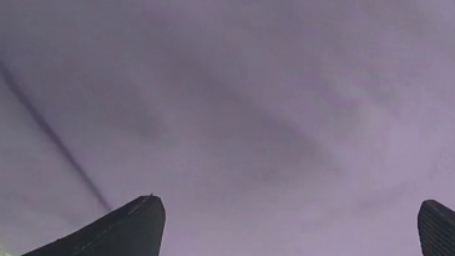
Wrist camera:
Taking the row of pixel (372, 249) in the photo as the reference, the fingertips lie above it.
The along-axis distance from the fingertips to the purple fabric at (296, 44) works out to 1.8 in.
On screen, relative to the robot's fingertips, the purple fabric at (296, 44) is higher.
